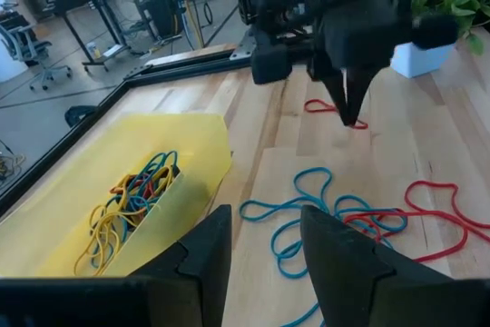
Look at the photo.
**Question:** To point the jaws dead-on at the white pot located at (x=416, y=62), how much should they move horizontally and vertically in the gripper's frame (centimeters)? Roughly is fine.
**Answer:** Right by 23 cm, then up by 5 cm

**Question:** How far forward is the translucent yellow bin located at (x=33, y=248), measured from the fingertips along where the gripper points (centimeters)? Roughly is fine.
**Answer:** ~19 cm

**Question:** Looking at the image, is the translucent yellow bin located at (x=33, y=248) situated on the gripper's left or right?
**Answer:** Left

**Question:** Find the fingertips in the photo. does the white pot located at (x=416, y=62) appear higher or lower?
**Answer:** Higher

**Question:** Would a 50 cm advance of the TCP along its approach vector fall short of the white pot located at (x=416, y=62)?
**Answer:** Nope

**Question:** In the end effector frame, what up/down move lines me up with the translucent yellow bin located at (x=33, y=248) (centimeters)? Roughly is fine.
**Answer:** Down by 15 cm

